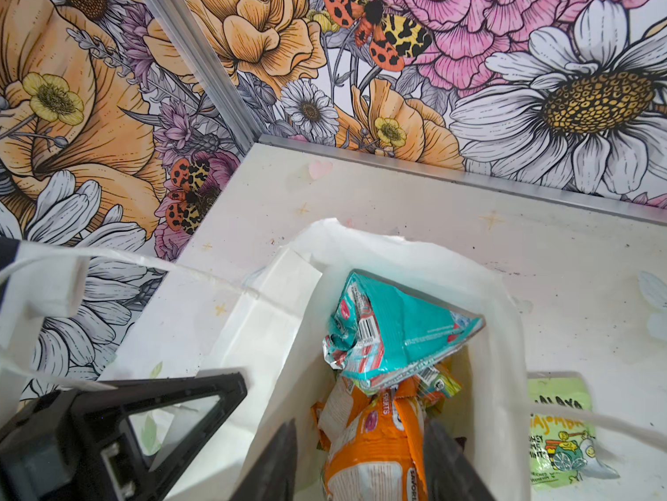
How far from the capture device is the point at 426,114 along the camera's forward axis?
0.471 meters

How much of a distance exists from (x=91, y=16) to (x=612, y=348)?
81.0cm

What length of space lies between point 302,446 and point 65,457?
24.1cm

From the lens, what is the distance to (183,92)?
60.5cm

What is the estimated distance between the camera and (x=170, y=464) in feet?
0.532

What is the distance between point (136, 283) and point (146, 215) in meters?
0.125

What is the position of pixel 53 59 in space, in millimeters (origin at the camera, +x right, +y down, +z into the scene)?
(-372, -239, 452)

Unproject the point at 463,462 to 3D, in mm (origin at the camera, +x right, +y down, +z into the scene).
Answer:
(32, 48, 67)

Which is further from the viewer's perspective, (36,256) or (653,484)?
(653,484)

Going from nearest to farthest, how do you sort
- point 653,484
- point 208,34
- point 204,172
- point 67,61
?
point 653,484, point 67,61, point 208,34, point 204,172

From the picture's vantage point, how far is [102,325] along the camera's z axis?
0.574 metres

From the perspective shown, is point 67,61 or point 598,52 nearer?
point 598,52

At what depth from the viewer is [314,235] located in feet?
0.667

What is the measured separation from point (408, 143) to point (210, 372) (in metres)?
0.481

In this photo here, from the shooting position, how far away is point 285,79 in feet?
1.857

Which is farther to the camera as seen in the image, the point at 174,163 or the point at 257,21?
the point at 174,163

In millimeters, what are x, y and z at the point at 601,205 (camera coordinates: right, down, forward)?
(402, -62, 412)

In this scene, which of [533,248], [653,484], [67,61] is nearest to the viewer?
[653,484]

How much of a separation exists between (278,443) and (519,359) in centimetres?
12.2

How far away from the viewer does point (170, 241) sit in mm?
651

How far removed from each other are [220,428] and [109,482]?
57 millimetres

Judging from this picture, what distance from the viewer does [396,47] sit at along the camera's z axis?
411 millimetres

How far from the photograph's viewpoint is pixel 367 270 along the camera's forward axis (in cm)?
25.1
